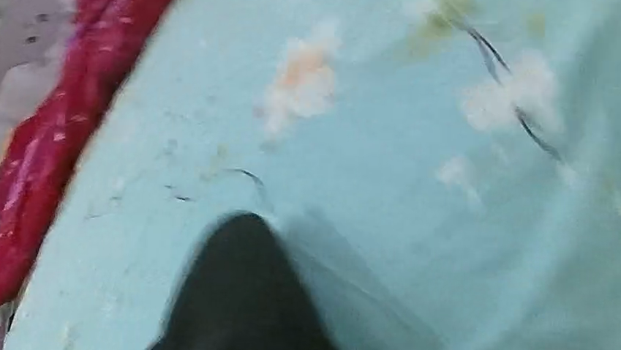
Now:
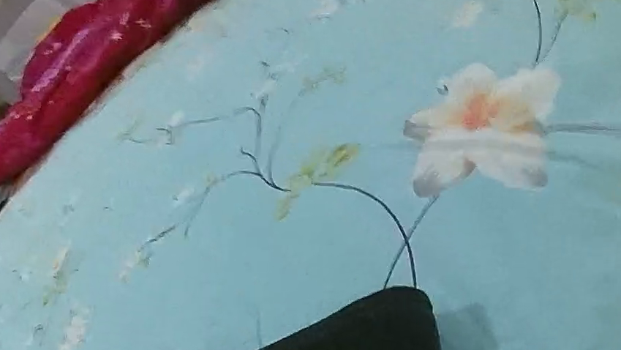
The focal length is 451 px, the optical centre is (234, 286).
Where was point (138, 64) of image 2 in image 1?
[85, 154]
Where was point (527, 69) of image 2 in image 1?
[324, 23]
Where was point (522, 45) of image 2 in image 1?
[324, 6]
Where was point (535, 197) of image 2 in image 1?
[337, 110]
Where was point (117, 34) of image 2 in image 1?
[60, 135]
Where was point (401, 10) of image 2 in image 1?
[246, 25]
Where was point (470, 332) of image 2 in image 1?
[314, 227]
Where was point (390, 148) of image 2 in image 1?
[247, 131]
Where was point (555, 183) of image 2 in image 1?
[348, 92]
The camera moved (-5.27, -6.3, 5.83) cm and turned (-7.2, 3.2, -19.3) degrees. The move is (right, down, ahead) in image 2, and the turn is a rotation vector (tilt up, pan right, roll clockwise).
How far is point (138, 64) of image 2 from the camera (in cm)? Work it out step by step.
Same point in image 1: (85, 154)
Lens distortion: too large to triangulate
Depth ≈ 81.1 cm
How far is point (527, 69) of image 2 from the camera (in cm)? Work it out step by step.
Same point in image 1: (324, 23)
Lens distortion: too large to triangulate
Depth ≈ 18.8 cm
